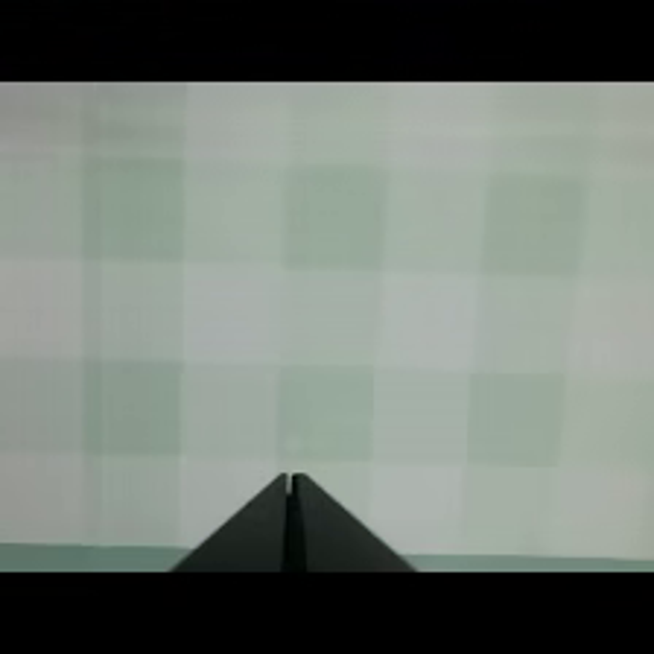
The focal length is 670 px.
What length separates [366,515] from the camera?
0.982ft

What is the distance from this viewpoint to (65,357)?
284 millimetres

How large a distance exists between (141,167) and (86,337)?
7.4 centimetres

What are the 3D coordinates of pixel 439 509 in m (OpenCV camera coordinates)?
(0.070, 0.066, 0.300)

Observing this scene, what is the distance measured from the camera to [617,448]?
29.8 cm

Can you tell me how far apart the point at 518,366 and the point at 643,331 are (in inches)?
2.16

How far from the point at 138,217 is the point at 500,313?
15.9 cm

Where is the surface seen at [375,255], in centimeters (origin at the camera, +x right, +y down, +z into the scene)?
(3.9, -4.6, 28.4)

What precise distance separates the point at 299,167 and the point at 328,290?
5.2 cm

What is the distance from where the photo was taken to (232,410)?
0.290 meters

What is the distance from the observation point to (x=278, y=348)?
287 mm

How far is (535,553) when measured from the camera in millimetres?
304

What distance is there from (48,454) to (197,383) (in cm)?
7.1

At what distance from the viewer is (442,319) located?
0.288m

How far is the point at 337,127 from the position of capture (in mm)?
275

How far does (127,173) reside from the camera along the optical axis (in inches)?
10.83

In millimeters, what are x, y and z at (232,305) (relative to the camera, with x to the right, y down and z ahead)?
(-22, -25, 284)

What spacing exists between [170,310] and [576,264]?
0.568 feet
